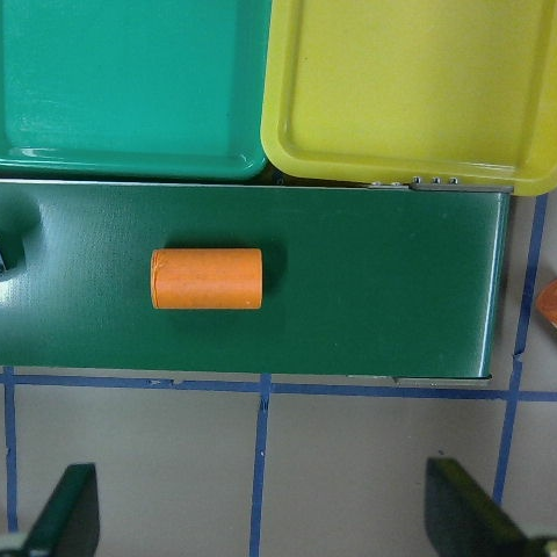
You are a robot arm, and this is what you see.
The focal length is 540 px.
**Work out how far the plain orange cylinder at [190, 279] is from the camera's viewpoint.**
383 mm

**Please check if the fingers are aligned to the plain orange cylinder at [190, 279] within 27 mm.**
no

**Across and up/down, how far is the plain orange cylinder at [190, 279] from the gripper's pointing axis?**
left by 32 mm, then up by 32 mm

